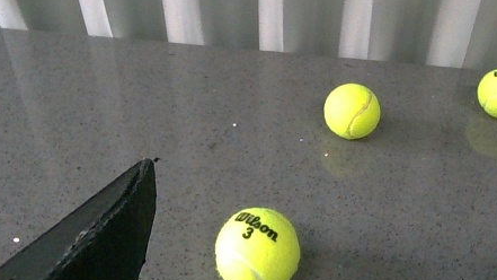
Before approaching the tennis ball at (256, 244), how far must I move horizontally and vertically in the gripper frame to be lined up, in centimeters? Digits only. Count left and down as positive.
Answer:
[+3.8, +20.7]
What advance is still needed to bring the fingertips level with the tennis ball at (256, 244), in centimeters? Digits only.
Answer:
15.8
